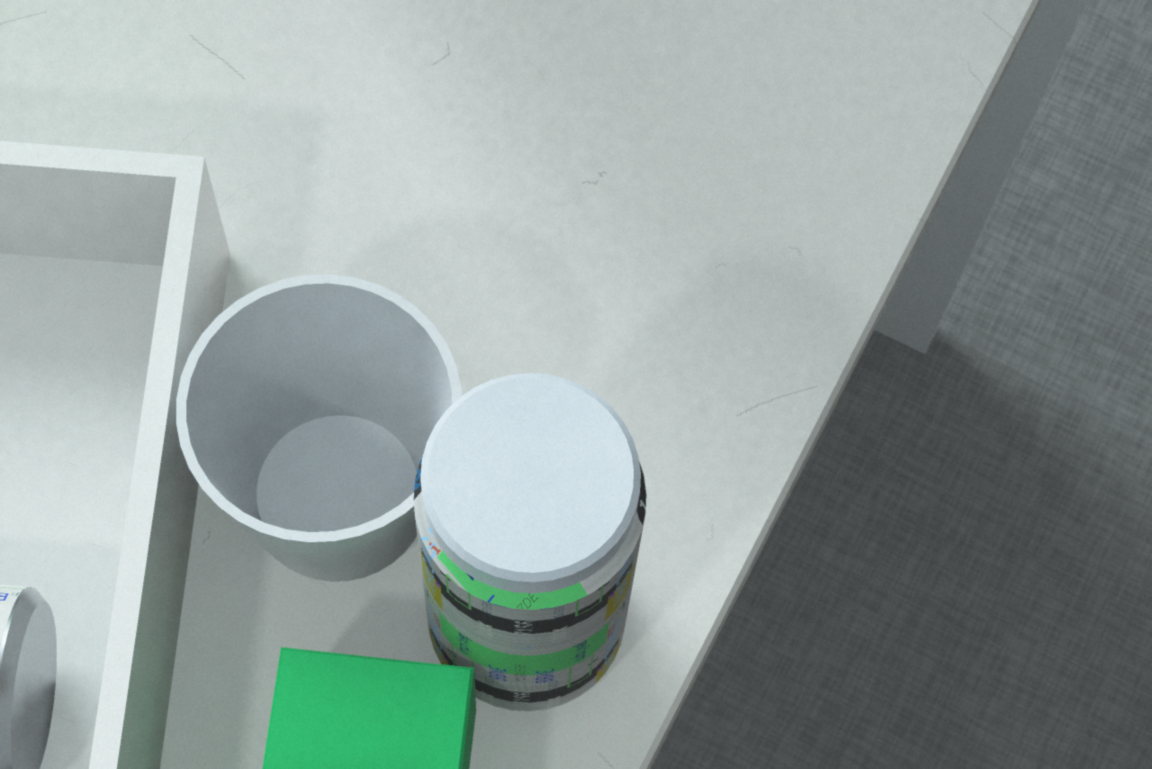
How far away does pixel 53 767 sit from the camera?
0.742 metres

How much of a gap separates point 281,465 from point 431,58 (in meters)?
0.163

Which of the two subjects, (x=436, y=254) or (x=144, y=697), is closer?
(x=144, y=697)

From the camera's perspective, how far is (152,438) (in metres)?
0.706

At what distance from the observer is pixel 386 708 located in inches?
27.39

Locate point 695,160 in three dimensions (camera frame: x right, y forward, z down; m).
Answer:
(0.042, 0.828, -0.079)

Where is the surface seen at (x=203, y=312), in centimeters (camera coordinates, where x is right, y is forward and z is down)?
(-12.1, 76.3, -2.3)

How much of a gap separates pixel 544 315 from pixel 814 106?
126 mm

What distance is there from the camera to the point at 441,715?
695 millimetres

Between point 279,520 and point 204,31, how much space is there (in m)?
0.188

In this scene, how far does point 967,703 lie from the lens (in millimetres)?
1474

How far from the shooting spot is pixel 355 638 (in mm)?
763

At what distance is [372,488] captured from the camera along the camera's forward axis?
777mm

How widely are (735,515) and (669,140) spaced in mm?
141

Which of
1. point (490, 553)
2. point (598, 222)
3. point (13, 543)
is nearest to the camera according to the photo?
point (490, 553)

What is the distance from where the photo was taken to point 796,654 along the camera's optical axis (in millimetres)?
1483

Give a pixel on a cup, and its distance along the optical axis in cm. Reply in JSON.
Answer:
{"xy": [317, 420], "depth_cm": 78.5}

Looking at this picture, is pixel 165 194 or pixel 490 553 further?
pixel 165 194
